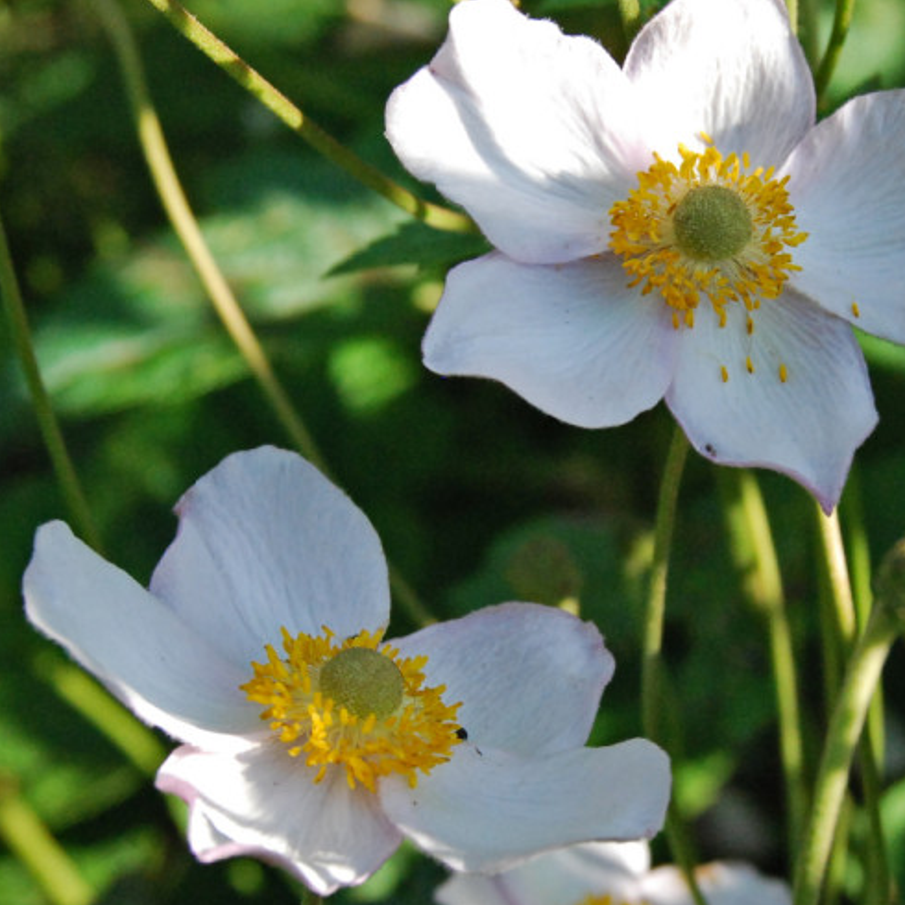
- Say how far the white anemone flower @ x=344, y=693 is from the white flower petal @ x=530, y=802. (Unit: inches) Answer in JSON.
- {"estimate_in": 0.8}
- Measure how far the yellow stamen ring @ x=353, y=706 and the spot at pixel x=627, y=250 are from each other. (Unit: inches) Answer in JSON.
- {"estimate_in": 2.1}
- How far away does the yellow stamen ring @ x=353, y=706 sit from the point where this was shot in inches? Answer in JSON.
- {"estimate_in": 8.5}
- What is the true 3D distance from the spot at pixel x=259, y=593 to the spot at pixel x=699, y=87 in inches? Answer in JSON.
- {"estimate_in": 2.6}
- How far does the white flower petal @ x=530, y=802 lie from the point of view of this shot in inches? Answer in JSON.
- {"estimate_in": 8.5}
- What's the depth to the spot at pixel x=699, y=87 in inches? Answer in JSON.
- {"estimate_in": 8.9}
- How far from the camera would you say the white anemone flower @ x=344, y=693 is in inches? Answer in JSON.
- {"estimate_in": 8.5}
